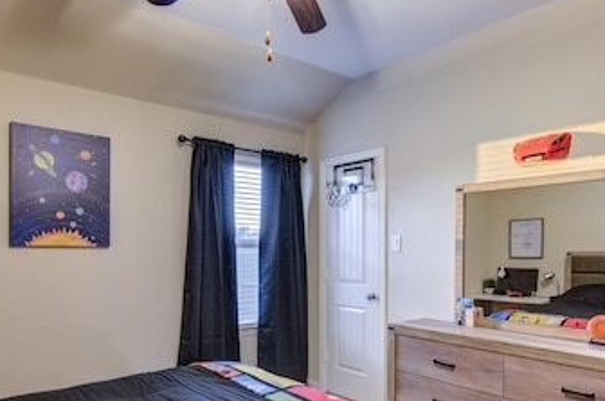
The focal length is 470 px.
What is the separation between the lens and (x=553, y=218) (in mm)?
2660

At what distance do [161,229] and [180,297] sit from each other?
523mm

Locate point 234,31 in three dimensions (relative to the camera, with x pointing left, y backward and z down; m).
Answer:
(0.42, -3.09, -1.04)

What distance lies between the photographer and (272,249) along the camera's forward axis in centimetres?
386

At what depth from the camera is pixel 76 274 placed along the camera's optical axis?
2974 mm

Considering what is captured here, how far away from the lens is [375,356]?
3.59m

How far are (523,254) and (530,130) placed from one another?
0.73 meters

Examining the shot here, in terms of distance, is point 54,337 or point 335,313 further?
point 335,313

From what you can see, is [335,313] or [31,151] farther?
[335,313]

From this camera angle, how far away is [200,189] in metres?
3.50

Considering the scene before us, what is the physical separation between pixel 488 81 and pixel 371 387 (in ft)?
7.70

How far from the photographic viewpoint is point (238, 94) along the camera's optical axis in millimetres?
3630

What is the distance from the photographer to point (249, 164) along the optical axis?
3918mm

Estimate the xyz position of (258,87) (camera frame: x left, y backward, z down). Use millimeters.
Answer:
(330, -3622, -819)

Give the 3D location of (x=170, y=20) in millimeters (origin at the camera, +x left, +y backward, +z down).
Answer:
(795, -2956, -1058)

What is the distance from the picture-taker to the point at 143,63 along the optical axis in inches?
123

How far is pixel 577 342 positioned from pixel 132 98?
310 centimetres

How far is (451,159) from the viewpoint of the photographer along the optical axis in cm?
323

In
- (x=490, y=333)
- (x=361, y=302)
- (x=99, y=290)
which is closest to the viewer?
(x=490, y=333)

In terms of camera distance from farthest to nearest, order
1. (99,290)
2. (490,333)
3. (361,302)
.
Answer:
(361,302) > (99,290) > (490,333)

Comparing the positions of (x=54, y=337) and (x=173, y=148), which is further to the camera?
(x=173, y=148)

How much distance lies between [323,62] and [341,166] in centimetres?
88

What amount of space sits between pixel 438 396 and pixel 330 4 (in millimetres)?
2269
